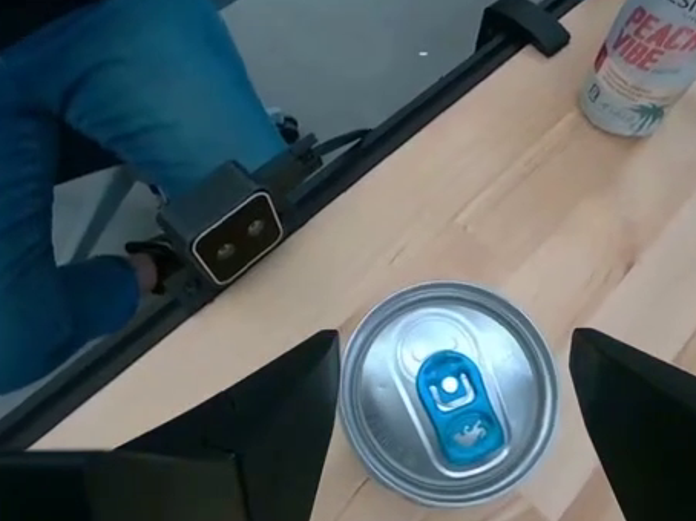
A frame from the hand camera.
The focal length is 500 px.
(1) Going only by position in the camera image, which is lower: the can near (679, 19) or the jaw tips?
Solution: the jaw tips
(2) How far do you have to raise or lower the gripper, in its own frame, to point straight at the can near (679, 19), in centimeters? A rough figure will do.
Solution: up 8
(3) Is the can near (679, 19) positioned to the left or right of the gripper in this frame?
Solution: right
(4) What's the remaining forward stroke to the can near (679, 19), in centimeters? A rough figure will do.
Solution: 17
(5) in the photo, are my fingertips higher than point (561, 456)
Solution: yes
